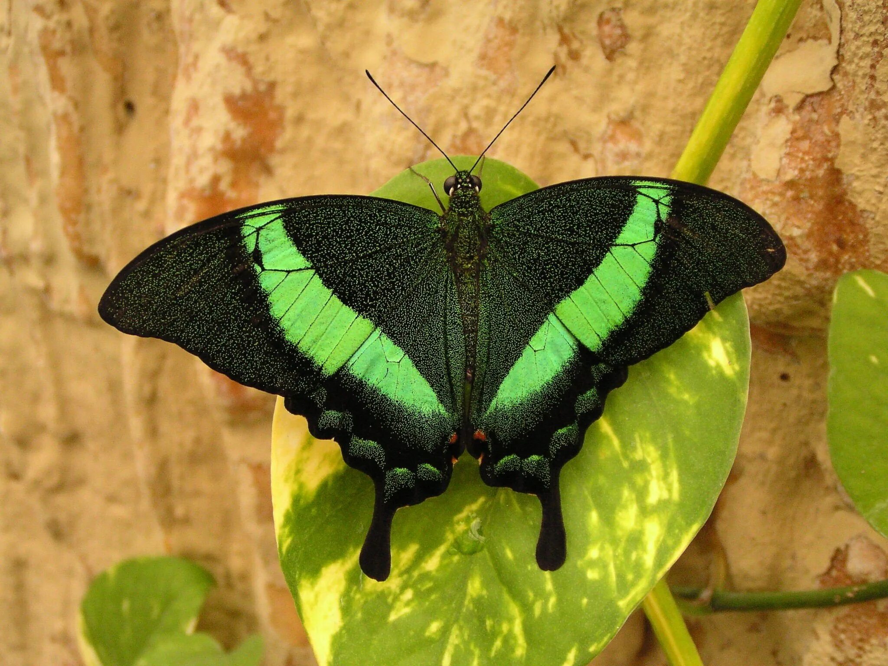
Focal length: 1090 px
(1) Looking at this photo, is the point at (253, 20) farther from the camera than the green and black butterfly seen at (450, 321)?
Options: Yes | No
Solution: Yes
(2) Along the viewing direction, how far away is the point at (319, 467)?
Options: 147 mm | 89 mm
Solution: 147 mm
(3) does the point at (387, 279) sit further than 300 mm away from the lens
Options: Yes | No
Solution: No
